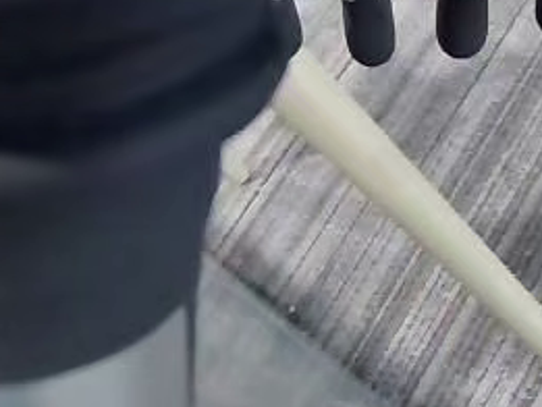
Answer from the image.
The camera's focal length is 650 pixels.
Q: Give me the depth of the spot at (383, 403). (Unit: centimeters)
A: 47.0 centimeters
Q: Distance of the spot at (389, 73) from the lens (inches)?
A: 25.3 inches
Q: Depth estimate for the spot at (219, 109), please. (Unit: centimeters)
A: 6.4 centimeters
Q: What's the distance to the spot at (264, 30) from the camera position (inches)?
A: 2.5 inches
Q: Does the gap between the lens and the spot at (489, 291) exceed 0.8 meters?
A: no
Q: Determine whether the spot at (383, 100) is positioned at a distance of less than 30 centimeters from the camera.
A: no
